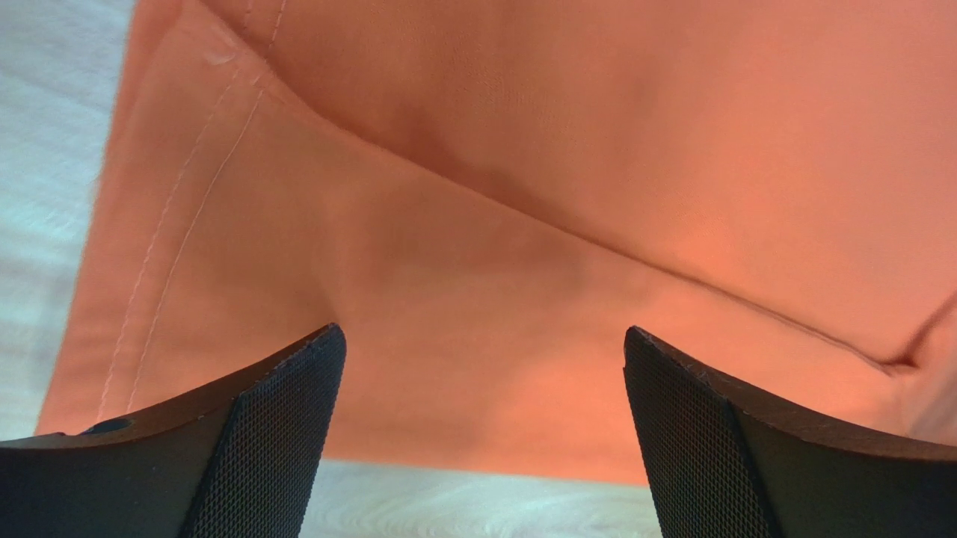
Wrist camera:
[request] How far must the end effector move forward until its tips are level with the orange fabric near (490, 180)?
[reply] About 3.8cm.
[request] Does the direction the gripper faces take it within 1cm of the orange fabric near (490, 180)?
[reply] No.
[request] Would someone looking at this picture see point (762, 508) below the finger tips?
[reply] Yes.
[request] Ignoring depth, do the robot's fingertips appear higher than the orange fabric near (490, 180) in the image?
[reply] No.
